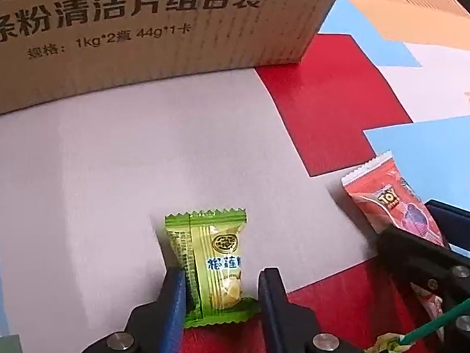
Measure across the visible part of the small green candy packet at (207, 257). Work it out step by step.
Actual size ≈ 4.2 cm
Edge pixels: (203, 210), (215, 324)
Apparent size = √((215 - 203)² + (324 - 210)²) = 115 px
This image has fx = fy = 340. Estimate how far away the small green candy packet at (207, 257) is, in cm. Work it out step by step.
Distance from the camera = focal length · actual size / apparent size = 340 · 4.2 / 115 = 12.4 cm
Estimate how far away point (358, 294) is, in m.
0.141
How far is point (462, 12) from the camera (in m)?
0.343
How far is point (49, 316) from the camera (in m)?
0.113
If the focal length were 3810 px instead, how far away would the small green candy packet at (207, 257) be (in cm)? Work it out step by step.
Distance from the camera = focal length · actual size / apparent size = 3810 · 4.2 / 115 = 139.1 cm
